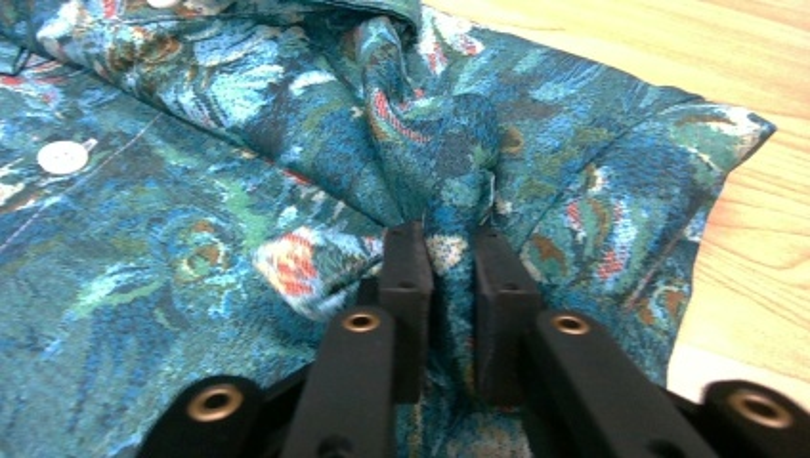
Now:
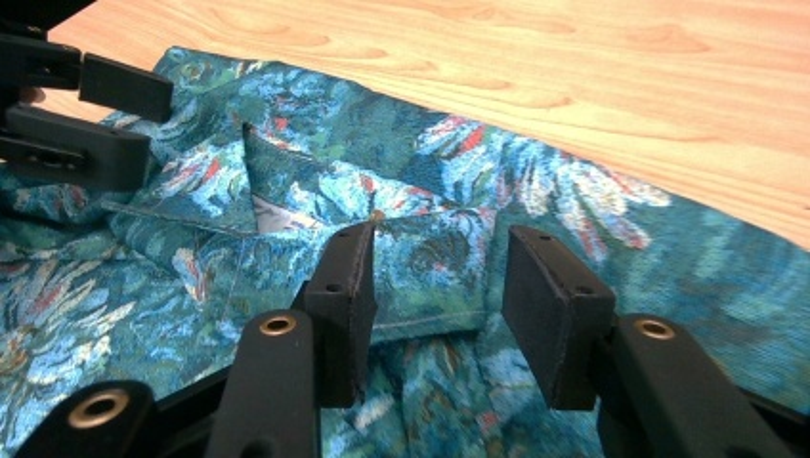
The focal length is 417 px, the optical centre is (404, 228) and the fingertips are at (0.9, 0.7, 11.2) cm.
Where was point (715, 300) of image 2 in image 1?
[525, 87]
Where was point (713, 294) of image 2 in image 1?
[524, 83]
